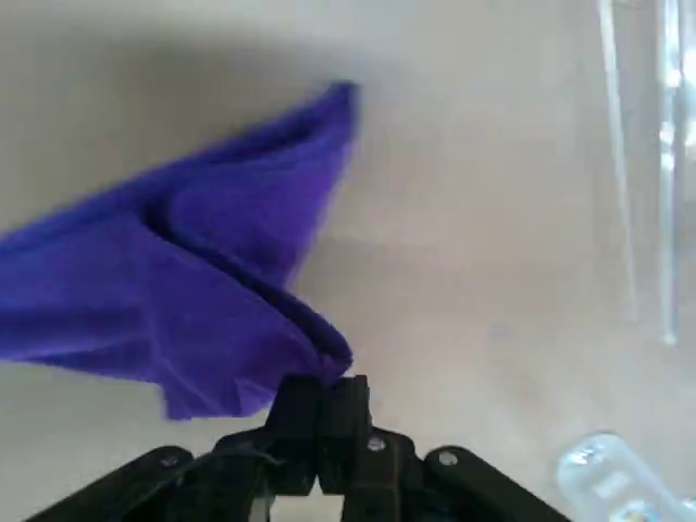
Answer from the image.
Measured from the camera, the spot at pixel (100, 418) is 26.6 cm away.
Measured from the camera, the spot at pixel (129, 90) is 18.3 cm away.
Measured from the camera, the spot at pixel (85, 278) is 20.8 cm away.
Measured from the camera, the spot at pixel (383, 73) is 20.9 cm away.
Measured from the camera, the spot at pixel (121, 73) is 17.9 cm away.
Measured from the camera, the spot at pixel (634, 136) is 27.3 cm away.
